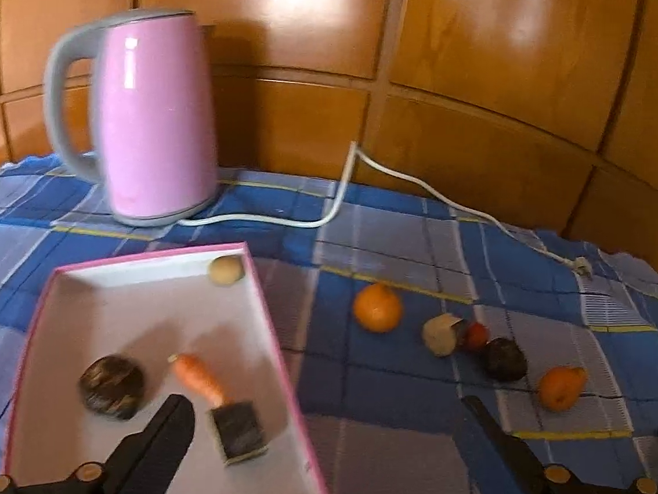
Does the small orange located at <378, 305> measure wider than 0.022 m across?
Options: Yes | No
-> Yes
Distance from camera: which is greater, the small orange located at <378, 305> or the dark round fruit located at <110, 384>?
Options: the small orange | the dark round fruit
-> the small orange
